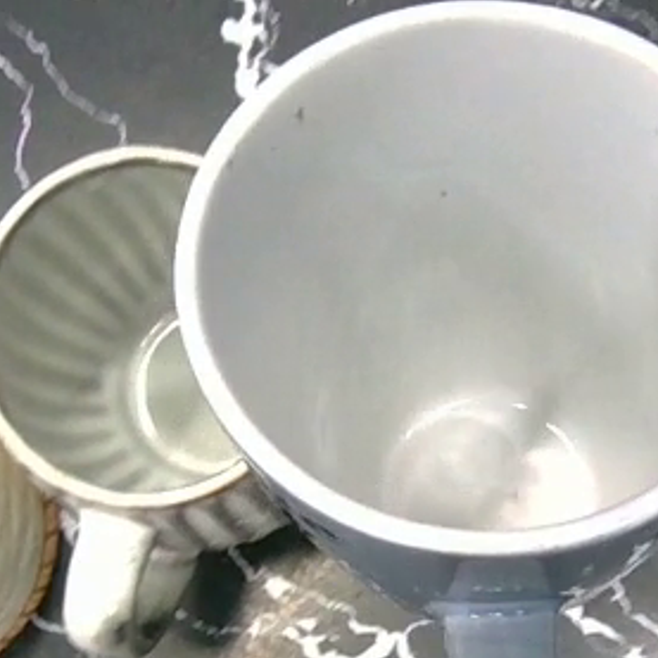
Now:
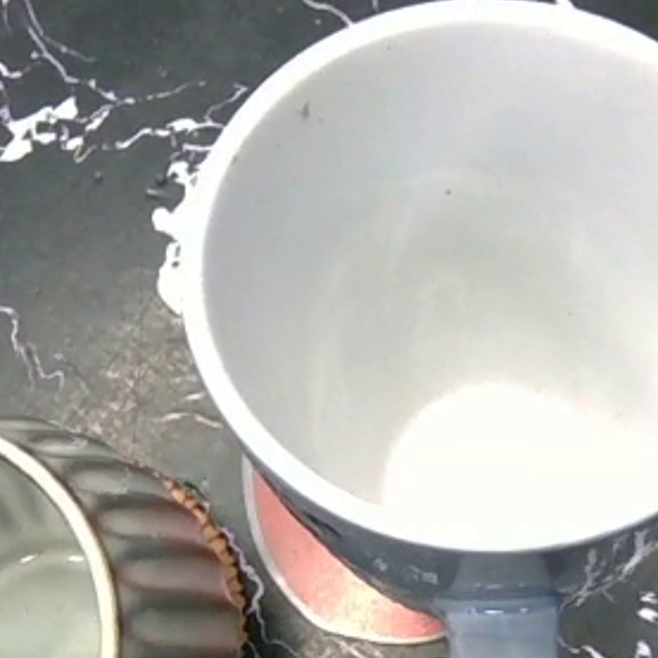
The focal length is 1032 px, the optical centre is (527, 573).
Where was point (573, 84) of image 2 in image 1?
moved
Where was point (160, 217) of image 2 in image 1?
[228, 28]
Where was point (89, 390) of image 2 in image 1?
hidden
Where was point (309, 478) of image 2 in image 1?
moved
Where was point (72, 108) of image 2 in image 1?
out of view
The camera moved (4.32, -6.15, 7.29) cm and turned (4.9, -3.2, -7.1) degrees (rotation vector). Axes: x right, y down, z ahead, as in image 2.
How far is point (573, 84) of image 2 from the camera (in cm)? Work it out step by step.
Match in image 1: it moved, so can't triangulate
Depth by eye ≈ 12.6 cm
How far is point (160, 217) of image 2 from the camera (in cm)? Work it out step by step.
Match in image 1: (228, 28)
Lens distortion: small
Without the rotation = (228, 28) rotated by (-4.9, 3.2, 7.1) degrees = (360, 115)
Parallax in x = 360 − 160 = 200 px
Pixels from centre = 360 − 527 = -167 px
Depth = (focal length × move right − pixels from centre × move ahead) ÷ parallax = (1032 × 4.32 − (-167) × 7.29) ÷ 200 = (4458.24 − (-1217.43)) ÷ 200 = 5675.67 ÷ 200 = 28.4 cm
